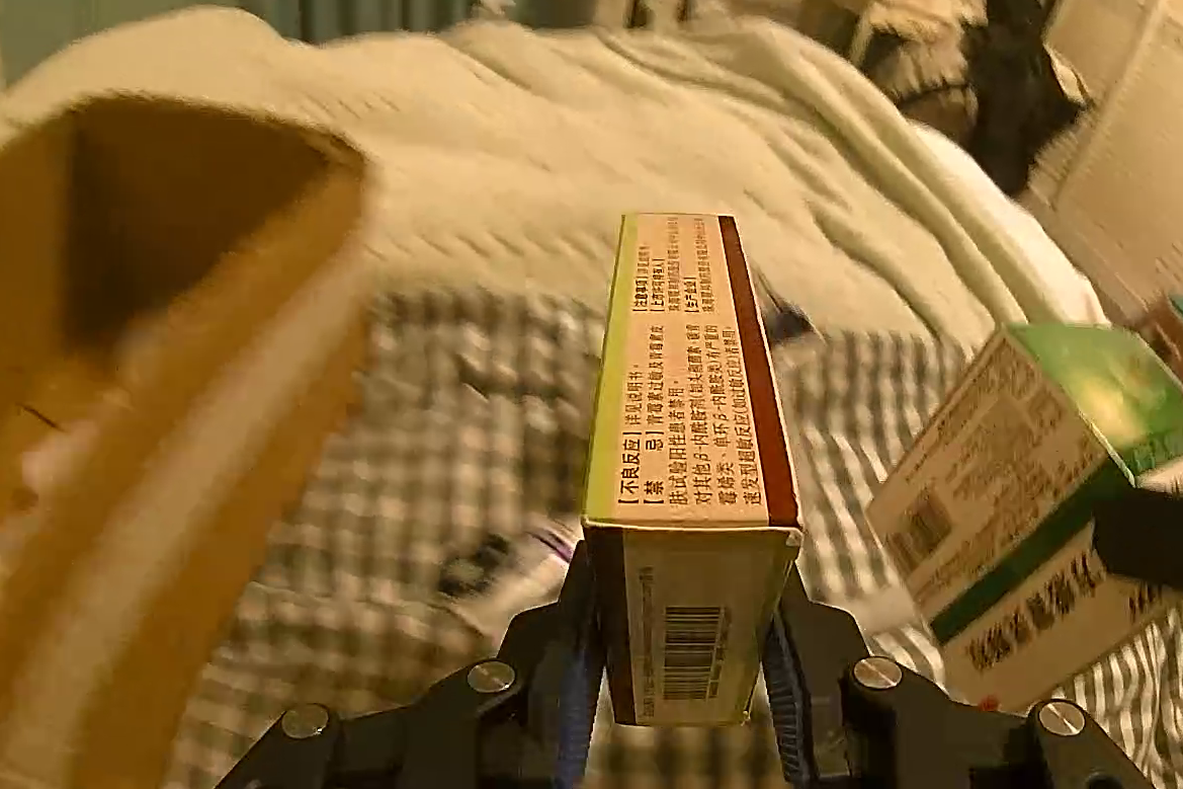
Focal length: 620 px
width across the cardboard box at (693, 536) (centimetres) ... 2.9
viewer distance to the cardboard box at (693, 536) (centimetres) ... 8.0
